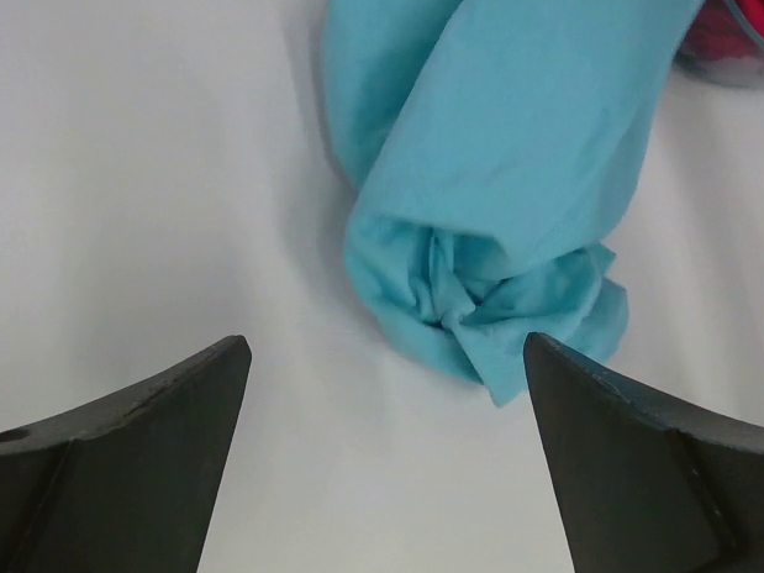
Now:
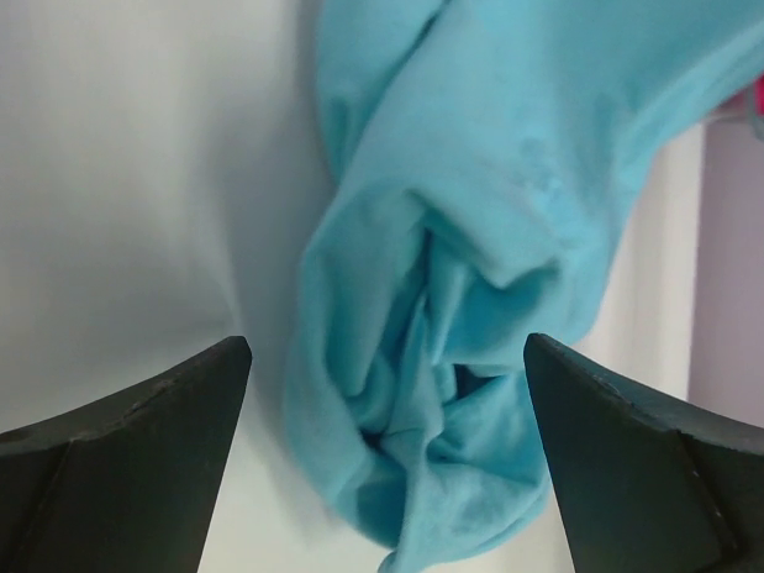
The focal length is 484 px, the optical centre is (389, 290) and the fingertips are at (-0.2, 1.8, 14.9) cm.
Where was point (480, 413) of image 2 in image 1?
[521, 284]
